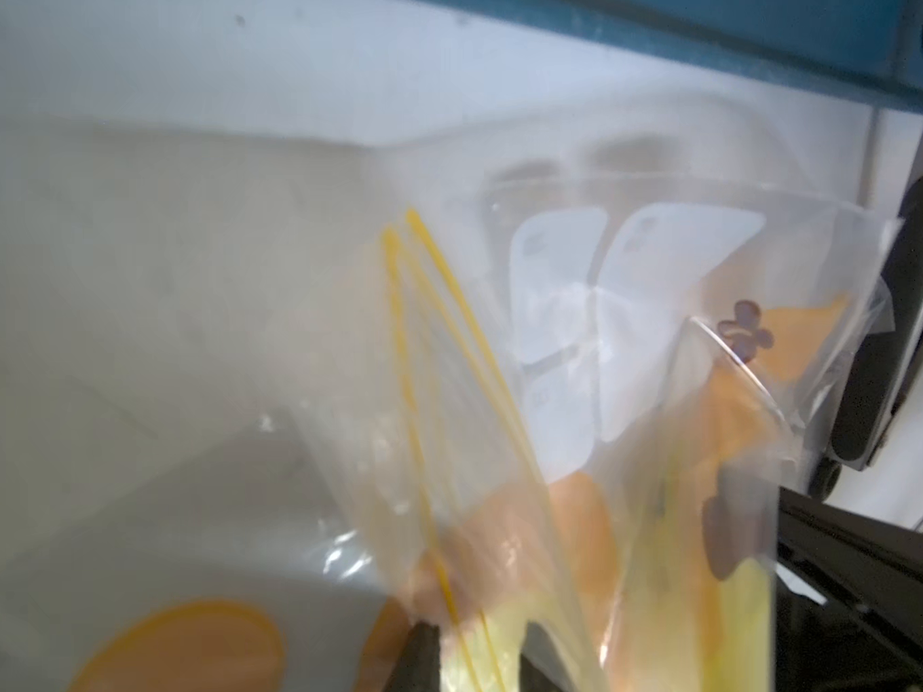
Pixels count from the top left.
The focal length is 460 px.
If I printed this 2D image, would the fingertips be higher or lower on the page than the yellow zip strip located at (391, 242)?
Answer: lower
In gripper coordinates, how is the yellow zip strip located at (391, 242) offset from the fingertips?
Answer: left: 0.013 m, up: 0.076 m and forward: 0.005 m
